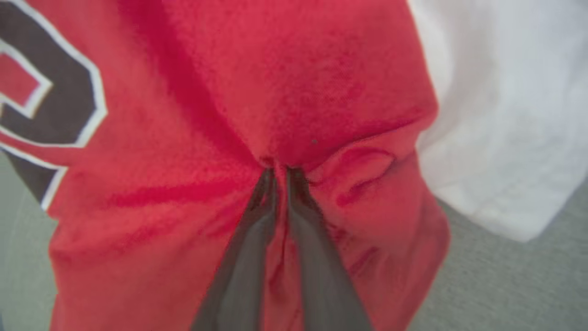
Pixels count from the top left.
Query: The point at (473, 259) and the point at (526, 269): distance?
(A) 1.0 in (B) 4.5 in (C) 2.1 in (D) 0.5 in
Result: A
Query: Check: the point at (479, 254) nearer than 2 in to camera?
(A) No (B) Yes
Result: A
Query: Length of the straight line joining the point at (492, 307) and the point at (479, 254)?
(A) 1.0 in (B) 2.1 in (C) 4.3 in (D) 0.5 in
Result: A
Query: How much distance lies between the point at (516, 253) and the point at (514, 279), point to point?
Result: 0.5 in
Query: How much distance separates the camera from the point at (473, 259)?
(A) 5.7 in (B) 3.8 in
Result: B
